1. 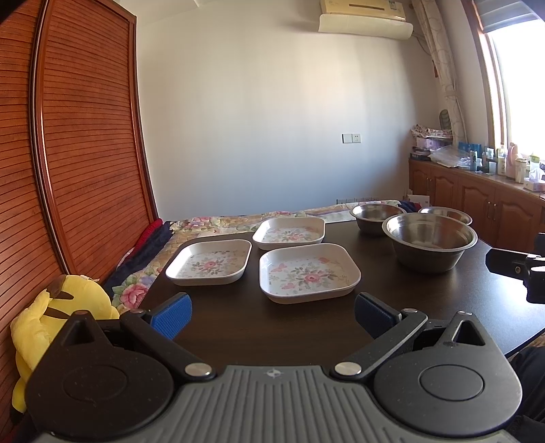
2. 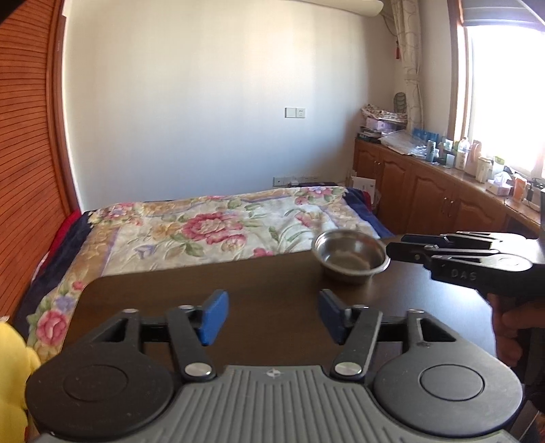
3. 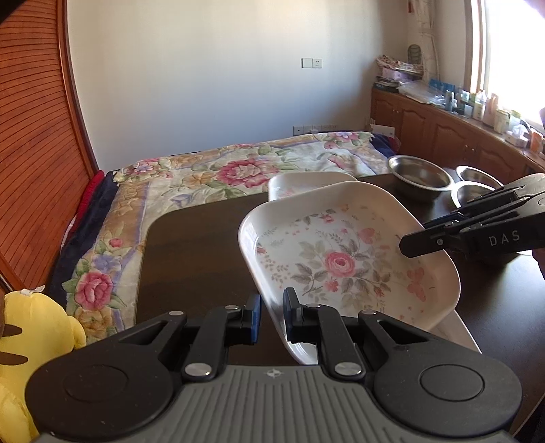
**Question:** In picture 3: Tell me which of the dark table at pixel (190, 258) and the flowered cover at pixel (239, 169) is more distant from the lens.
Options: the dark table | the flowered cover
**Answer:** the flowered cover

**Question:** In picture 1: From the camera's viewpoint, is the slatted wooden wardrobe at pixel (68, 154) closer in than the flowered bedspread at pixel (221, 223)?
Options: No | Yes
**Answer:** Yes

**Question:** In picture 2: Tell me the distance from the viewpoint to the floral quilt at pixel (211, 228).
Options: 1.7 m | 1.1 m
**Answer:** 1.1 m

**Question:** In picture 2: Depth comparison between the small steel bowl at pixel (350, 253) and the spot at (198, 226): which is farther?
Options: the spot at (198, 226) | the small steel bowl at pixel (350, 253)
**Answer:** the spot at (198, 226)

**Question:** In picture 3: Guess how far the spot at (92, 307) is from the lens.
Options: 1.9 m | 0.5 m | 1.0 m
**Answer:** 0.5 m

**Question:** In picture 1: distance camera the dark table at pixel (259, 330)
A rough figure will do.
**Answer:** 0.3 m

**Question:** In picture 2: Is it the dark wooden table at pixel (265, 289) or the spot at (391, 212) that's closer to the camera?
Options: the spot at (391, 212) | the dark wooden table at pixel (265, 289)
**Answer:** the dark wooden table at pixel (265, 289)

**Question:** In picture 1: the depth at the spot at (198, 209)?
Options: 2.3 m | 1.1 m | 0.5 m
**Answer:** 2.3 m

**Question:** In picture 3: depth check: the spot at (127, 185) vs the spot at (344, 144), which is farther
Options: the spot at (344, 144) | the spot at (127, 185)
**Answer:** the spot at (344, 144)

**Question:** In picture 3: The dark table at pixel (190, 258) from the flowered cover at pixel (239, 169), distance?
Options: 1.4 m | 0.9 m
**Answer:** 0.9 m

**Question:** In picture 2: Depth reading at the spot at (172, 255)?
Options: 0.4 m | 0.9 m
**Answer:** 0.9 m

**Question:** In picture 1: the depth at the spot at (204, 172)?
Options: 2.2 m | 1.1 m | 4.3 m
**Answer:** 2.2 m

